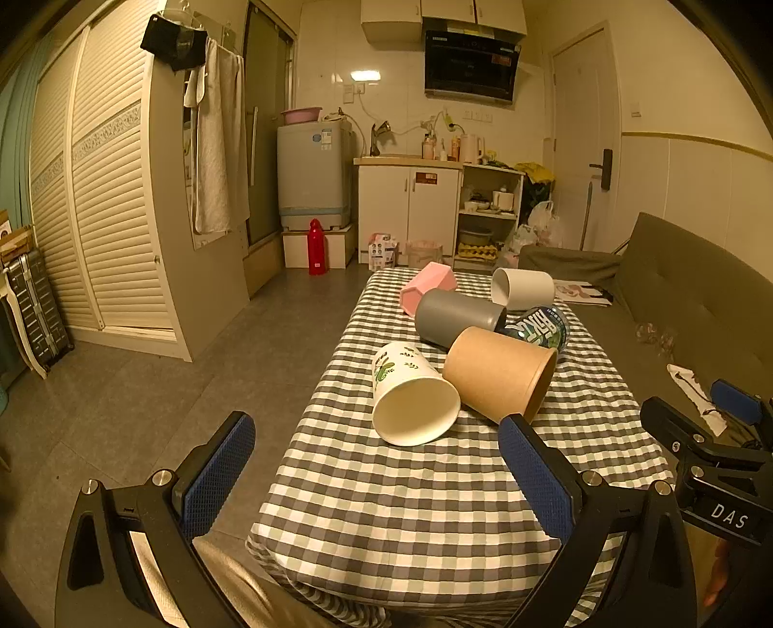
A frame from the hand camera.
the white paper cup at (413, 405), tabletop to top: 65 mm.
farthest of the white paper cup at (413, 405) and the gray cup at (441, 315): The gray cup.
